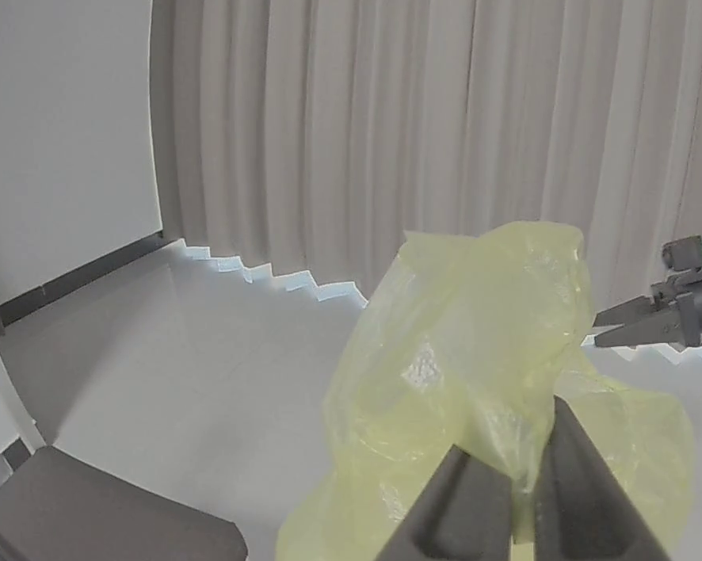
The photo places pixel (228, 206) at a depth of 1.9m.
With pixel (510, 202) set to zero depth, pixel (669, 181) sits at -0.3m.
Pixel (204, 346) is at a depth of 1.5m.
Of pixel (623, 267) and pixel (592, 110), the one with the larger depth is pixel (623, 267).
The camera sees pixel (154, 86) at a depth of 1.9m.
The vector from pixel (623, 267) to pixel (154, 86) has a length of 2.2m.
